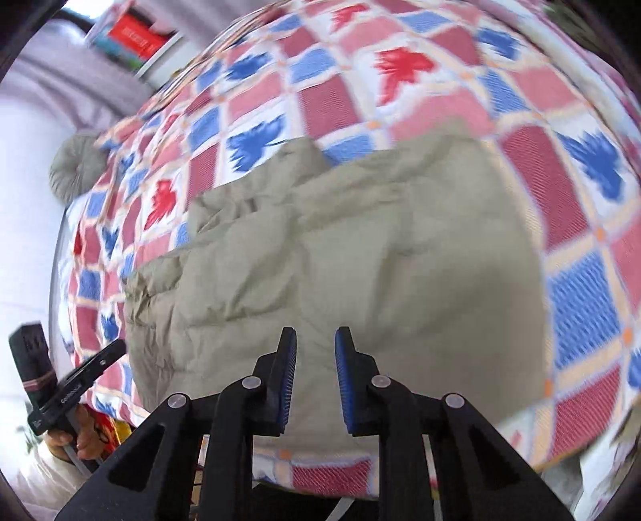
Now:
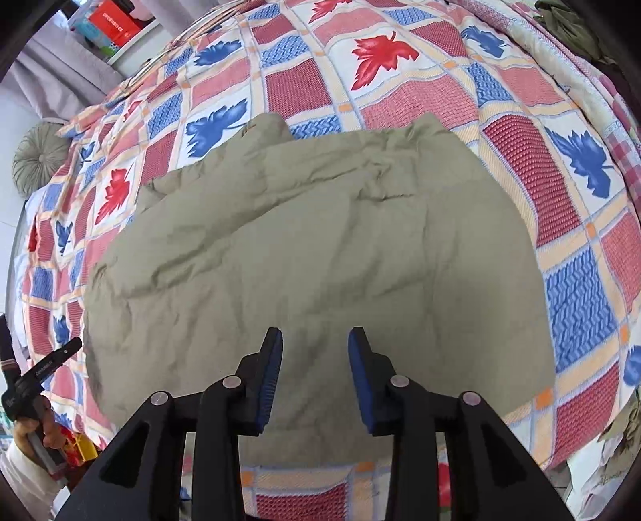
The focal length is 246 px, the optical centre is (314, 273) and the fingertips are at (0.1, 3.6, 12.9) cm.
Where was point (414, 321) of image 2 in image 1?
[427, 325]
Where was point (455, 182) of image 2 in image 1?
[471, 200]
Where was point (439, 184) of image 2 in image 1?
[457, 203]
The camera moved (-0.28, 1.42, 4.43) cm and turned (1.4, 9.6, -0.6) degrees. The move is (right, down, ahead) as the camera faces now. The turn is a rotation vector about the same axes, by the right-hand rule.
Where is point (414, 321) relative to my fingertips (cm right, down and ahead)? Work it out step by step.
In image 1: (427, 325)
Lens distortion: too large to triangulate
Depth ~ 13.8 cm
Right of the camera ~ 6.1 cm
Down from the camera ~ 2.9 cm
From the fingertips = (right, down, depth) - fingertips = (6.1, 2.9, 13.8) - (0.1, 3.6, 12.9) = (6.0, -0.7, 0.9) cm
Between the fingers? no
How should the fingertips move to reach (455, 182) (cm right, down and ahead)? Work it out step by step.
In image 1: (471, 200)
Lens distortion: too large to triangulate
Depth ~ 15.5 cm
Right of the camera ~ 10.7 cm
Down from the camera ~ -6.9 cm
From the fingertips = (right, down, depth) - fingertips = (10.7, -6.9, 15.5) - (0.1, 3.6, 12.9) = (10.6, -10.5, 2.6) cm
Between the fingers? no
